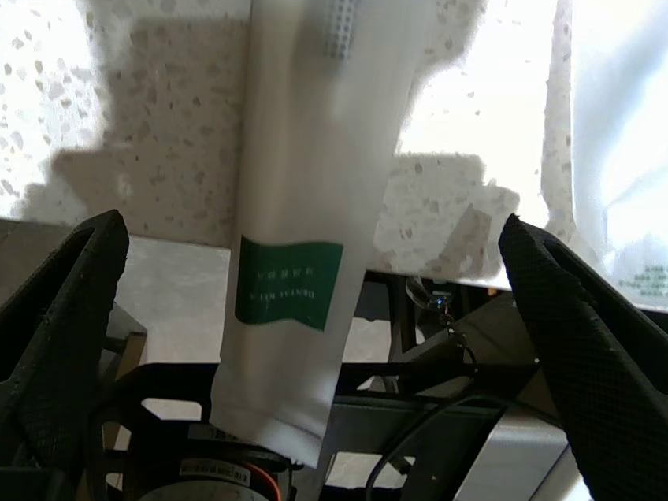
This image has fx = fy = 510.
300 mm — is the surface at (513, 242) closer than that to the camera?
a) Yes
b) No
a)

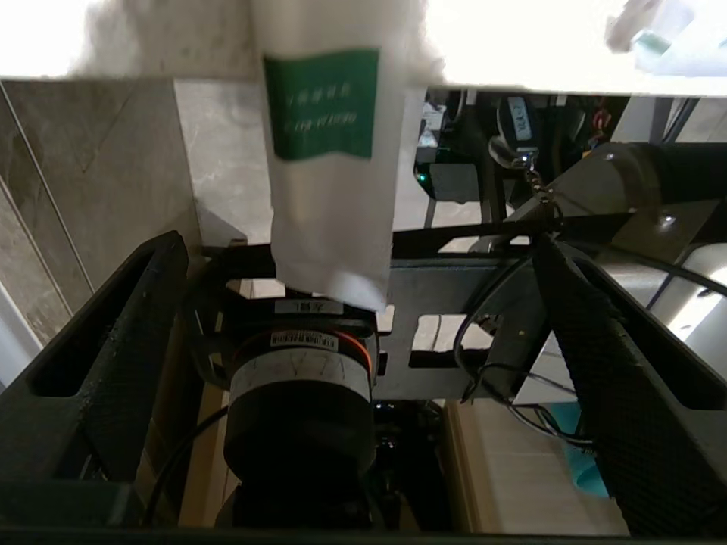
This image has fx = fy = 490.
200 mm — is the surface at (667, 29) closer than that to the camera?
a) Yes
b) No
a)

